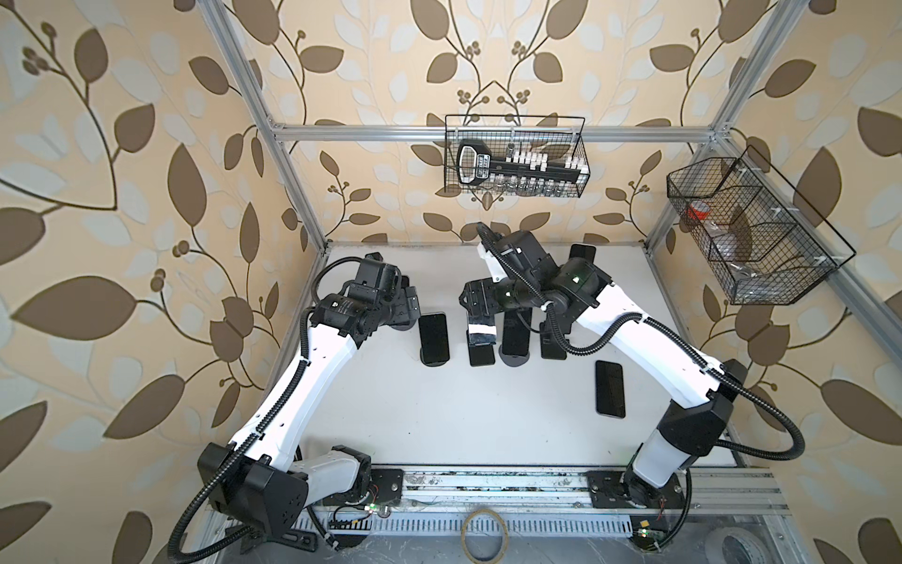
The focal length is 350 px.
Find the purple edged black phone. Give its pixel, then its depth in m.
(609, 394), 0.883 m
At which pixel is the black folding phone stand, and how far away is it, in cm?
(550, 348), 95.8 cm
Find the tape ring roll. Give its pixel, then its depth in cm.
(504, 528), 70.3 cm
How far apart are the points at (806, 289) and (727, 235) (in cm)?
16.4
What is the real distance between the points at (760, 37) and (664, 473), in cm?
94.7
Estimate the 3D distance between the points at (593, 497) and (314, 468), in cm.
57.3
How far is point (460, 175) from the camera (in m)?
0.892
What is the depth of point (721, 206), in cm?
88.5
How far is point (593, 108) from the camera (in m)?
0.891
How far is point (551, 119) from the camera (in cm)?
91.9
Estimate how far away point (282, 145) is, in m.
0.974
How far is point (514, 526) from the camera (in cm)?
71.4
